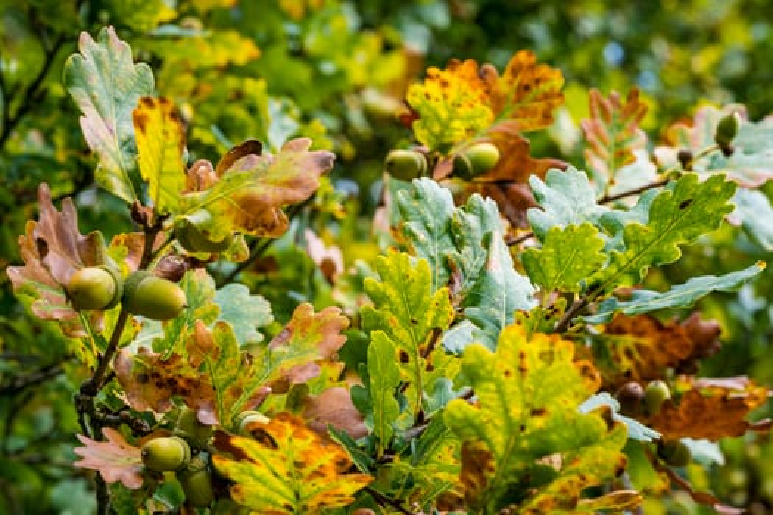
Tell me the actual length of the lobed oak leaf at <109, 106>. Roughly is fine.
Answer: Approx. 7 cm.
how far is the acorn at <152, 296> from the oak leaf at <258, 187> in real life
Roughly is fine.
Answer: Approx. 6 cm.
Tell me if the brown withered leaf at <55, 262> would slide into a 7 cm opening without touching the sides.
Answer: Yes.
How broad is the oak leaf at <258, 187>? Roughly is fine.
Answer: Approx. 4 cm.
